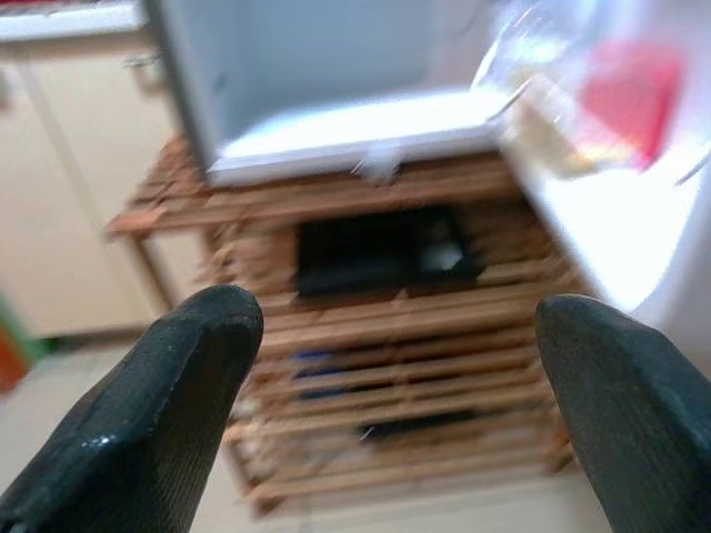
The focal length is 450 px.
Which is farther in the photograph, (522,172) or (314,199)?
(314,199)

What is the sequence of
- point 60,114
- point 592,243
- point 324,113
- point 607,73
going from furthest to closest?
point 60,114
point 324,113
point 607,73
point 592,243

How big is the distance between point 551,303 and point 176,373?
0.246 feet

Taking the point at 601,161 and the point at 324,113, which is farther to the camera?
the point at 324,113

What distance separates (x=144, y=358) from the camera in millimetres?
66

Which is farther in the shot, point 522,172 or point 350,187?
point 350,187

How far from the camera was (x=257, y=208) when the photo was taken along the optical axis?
45.8cm

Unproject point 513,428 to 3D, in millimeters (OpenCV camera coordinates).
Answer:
(291, 300, 849)

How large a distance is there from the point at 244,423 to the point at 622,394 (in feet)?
2.317

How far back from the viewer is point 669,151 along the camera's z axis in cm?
26.5

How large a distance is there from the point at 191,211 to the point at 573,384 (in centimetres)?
44.1

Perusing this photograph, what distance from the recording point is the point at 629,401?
2.70 inches

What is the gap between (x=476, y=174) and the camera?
46.4 centimetres

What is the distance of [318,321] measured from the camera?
57.6 cm

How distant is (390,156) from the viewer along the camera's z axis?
1.584ft

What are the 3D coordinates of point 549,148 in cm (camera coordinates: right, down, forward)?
(12.2, -7.7, 28.8)

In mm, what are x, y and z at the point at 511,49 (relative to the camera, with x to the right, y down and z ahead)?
(113, -162, 331)

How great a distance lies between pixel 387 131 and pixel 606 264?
1.058 ft

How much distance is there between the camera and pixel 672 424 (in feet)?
0.197

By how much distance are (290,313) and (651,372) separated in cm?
55.1

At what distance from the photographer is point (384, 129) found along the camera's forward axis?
1.627 ft

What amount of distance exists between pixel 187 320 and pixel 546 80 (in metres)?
0.309

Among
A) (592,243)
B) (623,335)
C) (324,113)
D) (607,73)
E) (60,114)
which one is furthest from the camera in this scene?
(60,114)
